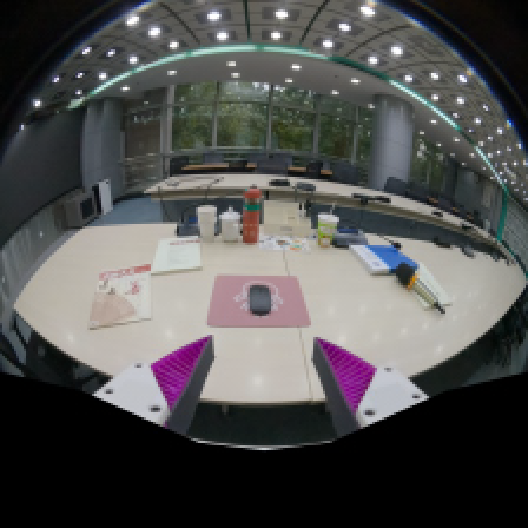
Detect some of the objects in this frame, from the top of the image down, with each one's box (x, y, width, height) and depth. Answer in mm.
red bottle: [243, 186, 19, 57]; 760 mm
beige box: [264, 200, 50, 36]; 952 mm
white cup: [196, 205, 21, 38]; 775 mm
white cup: [219, 207, 21, 36]; 794 mm
green and white cup: [318, 212, 21, 36]; 801 mm
white notebook: [151, 236, 52, 37]; 730 mm
blue book: [349, 245, 68, 28]; 770 mm
red and white booklet: [90, 264, 61, 66]; 513 mm
pink mouse pad: [207, 276, 104, 52]; 580 mm
black computer mouse: [250, 285, 21, 31]; 554 mm

